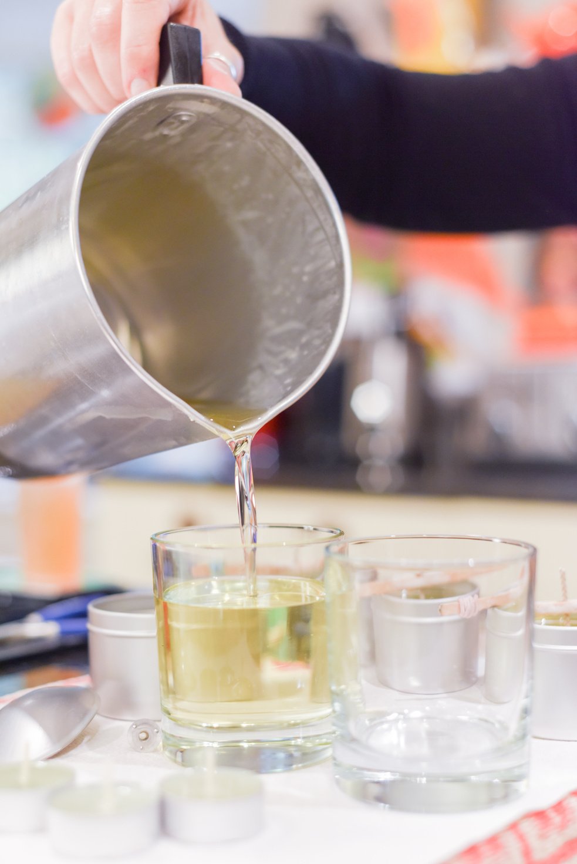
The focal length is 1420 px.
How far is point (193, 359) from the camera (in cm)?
72.1
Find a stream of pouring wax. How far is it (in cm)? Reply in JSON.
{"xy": [240, 475], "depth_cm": 60.2}
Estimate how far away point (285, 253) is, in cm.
68.1
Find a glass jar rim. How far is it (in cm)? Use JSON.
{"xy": [428, 562], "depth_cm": 47.9}
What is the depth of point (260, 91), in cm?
79.5
